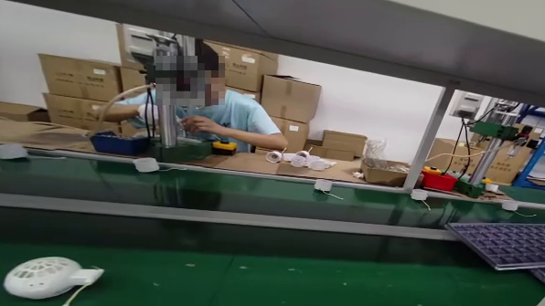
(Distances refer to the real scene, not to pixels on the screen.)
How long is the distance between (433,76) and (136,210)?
847 mm

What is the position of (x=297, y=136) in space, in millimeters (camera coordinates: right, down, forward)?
(221, -181, 2575)

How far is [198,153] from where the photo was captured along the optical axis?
112.3 cm

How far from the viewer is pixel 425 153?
0.865m

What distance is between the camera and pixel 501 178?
98.45 inches

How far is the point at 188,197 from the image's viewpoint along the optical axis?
123.1 centimetres

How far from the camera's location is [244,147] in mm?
1494

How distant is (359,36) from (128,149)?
2.712 feet

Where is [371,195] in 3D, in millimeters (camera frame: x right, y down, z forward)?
(352, 200, 996)

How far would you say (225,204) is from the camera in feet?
5.211

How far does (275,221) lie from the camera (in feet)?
2.475

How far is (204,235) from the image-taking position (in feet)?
3.979

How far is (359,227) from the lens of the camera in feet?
2.208

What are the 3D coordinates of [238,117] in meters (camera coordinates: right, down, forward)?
(-0.126, -0.194, 1.437)
